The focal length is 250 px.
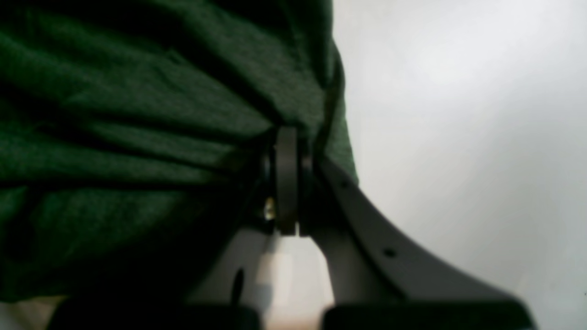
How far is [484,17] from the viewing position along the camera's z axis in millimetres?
118

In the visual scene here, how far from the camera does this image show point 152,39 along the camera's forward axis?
96mm

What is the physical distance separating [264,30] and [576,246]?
199mm

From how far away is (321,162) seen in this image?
0.098 m

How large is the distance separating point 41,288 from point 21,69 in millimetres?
88

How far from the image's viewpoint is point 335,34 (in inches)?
4.49

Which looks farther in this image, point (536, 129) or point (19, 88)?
point (536, 129)

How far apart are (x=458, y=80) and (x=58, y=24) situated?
0.166m

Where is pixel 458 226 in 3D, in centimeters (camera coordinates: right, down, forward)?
(8.4, 3.1, 12.8)

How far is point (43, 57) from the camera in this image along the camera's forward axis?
8.8 centimetres

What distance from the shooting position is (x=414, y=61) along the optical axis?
0.117 meters

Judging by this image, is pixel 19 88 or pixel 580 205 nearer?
pixel 19 88

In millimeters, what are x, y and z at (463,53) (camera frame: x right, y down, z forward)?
(81, -53, 119)

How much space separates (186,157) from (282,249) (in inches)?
2.55

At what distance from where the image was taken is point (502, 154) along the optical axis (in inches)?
4.97

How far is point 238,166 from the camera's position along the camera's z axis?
0.359ft

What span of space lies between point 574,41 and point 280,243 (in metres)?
0.179

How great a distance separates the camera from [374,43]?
0.115 meters

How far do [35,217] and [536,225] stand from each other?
23.6 centimetres

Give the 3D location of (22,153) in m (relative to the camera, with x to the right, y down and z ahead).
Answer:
(-0.103, -0.004, 0.093)
